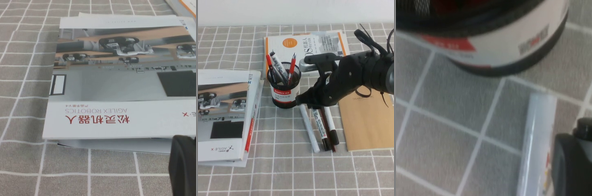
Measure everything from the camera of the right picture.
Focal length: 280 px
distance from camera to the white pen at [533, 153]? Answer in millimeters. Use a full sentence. The white pen at [533, 153] lies at roughly 161 millimeters from the camera.
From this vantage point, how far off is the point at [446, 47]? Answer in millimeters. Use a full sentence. Looking through the camera, the point at [446, 47] is about 111 millimeters away.
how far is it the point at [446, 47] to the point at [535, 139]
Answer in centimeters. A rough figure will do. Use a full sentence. The segment joining the point at [446, 47] and the point at [535, 139] has a length of 8 centimeters.
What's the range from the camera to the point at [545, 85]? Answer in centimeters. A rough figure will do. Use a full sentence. The range from the camera to the point at [545, 85] is 18 centimeters.
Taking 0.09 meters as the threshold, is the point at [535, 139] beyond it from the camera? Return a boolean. true
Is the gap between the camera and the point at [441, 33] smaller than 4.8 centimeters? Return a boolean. false
